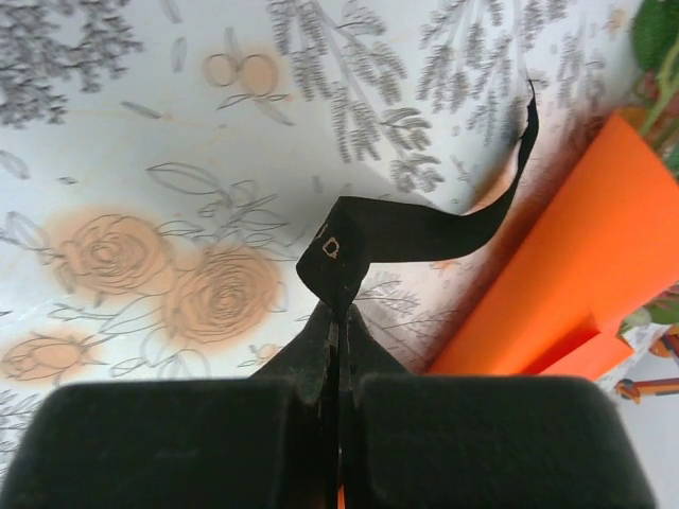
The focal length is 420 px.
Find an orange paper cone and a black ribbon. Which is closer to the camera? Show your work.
Orange paper cone: pixel (599, 253), depth ≈ 20.7 cm
Black ribbon: pixel (387, 233), depth ≈ 17.8 cm
Depths: 17.8 < 20.7
Closer to the camera: black ribbon
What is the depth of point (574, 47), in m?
0.19
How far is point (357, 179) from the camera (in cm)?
15.8
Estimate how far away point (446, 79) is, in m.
0.16
